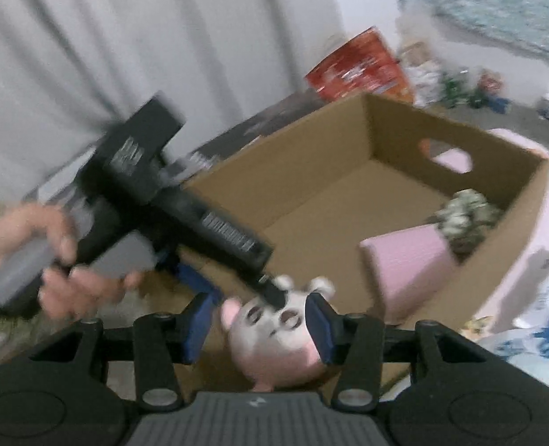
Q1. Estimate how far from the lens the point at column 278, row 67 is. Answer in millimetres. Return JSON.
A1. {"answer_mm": 1565}

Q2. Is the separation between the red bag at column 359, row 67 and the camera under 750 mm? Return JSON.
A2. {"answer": false}

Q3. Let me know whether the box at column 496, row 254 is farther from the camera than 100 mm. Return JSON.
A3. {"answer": true}

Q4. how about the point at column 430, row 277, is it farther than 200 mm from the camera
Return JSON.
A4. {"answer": true}

